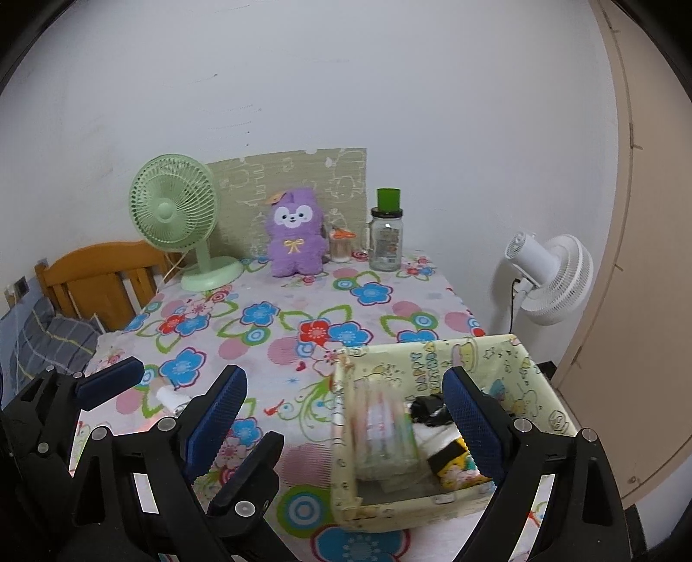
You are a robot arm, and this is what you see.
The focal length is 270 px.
Claim one: the green desk fan sits left of the purple plush. Claim two: the green desk fan sits right of the purple plush. Which claim is true, the second claim or the first claim?
The first claim.
If the photo were rotated 180 degrees, which side would the green desk fan end up on, left or right?
Right.
